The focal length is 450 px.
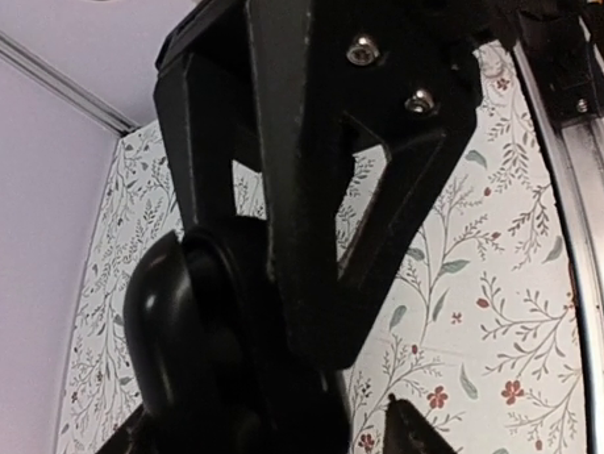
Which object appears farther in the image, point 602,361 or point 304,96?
point 602,361

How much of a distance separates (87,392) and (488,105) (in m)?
0.654

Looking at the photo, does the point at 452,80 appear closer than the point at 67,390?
Yes

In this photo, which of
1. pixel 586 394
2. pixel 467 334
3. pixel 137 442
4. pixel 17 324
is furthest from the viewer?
pixel 17 324

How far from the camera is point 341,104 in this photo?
0.269ft

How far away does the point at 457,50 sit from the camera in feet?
0.347

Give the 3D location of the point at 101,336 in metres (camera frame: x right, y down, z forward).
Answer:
(-0.298, 0.169, 0.618)

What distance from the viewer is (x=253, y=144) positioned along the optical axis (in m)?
0.119

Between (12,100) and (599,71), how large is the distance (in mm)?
867

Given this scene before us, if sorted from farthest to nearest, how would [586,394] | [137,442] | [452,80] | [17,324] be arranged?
1. [17,324]
2. [586,394]
3. [452,80]
4. [137,442]

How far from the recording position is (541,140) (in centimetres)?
38.9

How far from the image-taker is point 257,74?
8.5 cm

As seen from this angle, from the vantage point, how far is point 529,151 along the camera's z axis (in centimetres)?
37.9

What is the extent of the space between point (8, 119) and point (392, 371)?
723 mm

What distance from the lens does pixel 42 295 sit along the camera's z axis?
2.163 ft

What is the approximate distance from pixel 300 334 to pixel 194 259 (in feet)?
0.079

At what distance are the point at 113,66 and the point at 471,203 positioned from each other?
0.654 meters

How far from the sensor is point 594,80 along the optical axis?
13.74 inches

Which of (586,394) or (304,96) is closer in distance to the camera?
(304,96)

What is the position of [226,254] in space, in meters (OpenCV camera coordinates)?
(-0.014, 0.005, 0.081)

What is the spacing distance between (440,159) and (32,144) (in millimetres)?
788

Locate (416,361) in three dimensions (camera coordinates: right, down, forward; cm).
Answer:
(9.9, 11.6, 36.9)

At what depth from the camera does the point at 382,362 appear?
1.263 feet
